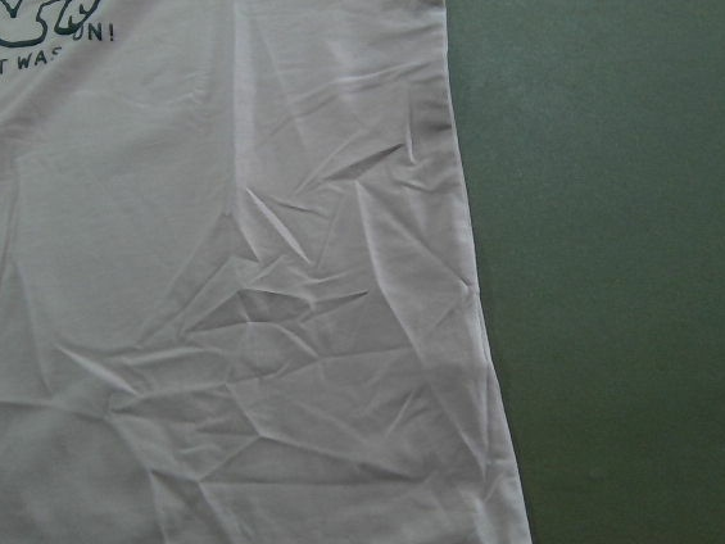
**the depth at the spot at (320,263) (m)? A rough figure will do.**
0.27 meters

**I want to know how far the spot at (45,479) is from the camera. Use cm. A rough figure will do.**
26 centimeters

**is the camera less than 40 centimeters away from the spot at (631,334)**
Yep

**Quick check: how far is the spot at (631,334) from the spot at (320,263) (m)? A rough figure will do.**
0.14 meters

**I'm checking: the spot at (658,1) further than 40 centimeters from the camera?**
Nope

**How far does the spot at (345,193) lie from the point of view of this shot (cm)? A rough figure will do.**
28 centimeters

